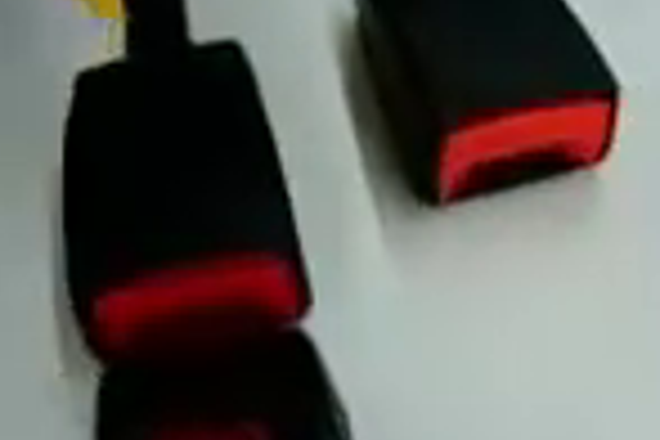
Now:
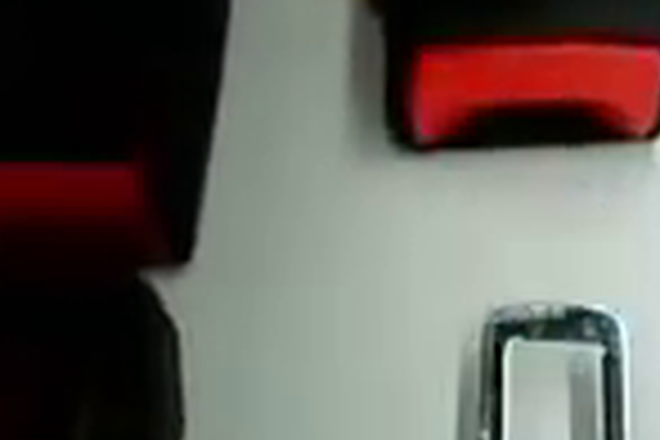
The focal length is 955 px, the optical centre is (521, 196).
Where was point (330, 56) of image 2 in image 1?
[345, 144]
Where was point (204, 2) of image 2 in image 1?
[252, 123]
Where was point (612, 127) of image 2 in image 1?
[574, 159]
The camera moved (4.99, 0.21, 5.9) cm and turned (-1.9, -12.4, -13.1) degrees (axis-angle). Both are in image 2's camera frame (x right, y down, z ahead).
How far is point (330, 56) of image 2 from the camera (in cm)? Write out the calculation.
In image 1: (345, 144)
Lens distortion: small
Corrected for the turn = (345, 144) rotated by (1.9, 12.4, 13.1) degrees = (571, 99)
Parallax in x = 571 - 330 = 241 px
Pixels from centre = 571 - 521 = 50 px
Depth = (focal length * move right - pixels from centre * move ahead) / parallax = (955 * 4.99 - 50 * 5.9) / 241 = (4765.45 - 295) / 241 = 4470.45 / 241 = 18.5 cm
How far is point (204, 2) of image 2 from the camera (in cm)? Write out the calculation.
In image 1: (252, 123)
Lens distortion: too large to triangulate
Estimated depth ≈ 16.3 cm
